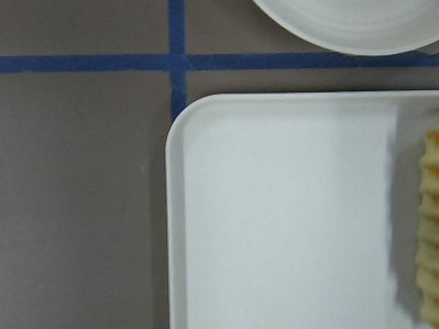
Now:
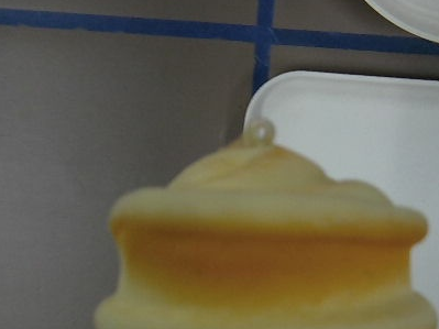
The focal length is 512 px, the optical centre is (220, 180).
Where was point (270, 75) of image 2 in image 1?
[188, 102]
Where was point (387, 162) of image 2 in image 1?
[317, 178]
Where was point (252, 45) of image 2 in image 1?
[167, 73]
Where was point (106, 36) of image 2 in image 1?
[12, 77]
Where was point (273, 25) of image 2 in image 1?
[186, 52]
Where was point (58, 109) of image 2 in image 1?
out of view
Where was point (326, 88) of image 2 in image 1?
[246, 110]
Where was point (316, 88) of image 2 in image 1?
[236, 111]
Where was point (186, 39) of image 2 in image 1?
[98, 72]
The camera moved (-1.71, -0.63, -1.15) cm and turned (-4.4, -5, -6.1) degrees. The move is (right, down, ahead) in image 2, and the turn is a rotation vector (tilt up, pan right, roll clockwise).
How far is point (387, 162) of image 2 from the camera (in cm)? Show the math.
Same point in image 1: (317, 178)
Lens distortion: small
Without the rotation = (317, 178) rotated by (4.4, 5, 6.1) degrees = (366, 151)
Parallax in x = 366 - 387 = -21 px
Pixels from centre = 366 - 220 = 146 px
Depth = (focal length * move right - pixels from centre * move ahead) / parallax = (512 * (-1.71) - 146 * (-1.15)) / (-21) = (-875.52 - (-167.9)) / (-21) = -707.62 / (-21) = 33.7 cm
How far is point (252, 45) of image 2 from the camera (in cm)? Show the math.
Same point in image 1: (167, 73)
Lens distortion: small
Without the rotation = (167, 73) rotated by (4.4, 5, 6.1) degrees = (225, 29)
Parallax in x = 225 - 252 = -27 px
Pixels from centre = 225 - 220 = 5 px
Depth = (focal length * move right - pixels from centre * move ahead) / parallax = (512 * (-1.71) - 5 * (-1.15)) / (-27) = (-875.52 - (-5.75)) / (-27) = -869.77 / (-27) = 32.2 cm
